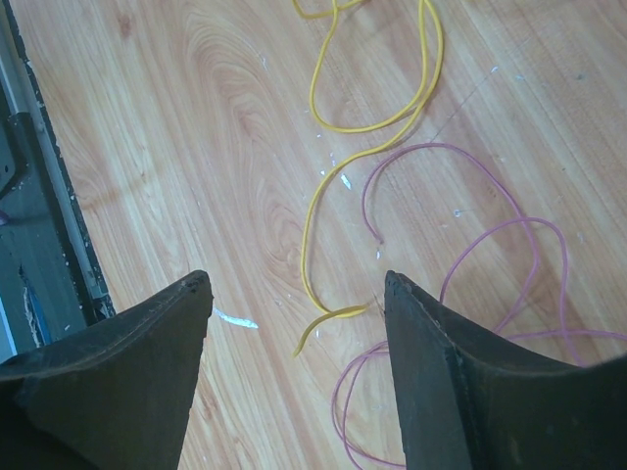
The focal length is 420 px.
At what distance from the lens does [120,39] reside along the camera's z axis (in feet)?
0.930

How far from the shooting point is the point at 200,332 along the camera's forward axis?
5.30 inches

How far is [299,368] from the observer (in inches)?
8.86

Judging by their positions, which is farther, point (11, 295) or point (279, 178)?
point (11, 295)

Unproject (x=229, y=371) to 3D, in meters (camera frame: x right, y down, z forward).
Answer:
(-0.050, 0.082, 0.252)

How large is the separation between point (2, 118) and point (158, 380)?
374 mm

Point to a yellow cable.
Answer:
(311, 207)

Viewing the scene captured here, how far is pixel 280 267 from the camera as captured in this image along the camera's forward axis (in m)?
0.226

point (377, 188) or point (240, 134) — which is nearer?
point (377, 188)

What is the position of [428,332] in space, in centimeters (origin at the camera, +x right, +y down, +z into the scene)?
(2.4, 2.1, 8.9)

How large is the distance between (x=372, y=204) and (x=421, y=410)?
4.51 inches

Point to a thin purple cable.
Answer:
(535, 252)

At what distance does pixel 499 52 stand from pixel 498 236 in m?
0.072

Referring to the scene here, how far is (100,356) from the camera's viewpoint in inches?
3.00

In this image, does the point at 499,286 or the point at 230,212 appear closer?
the point at 499,286

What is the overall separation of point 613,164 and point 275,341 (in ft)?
0.569

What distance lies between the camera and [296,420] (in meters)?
0.229

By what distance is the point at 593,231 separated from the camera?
15.2 centimetres

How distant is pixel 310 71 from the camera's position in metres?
0.208
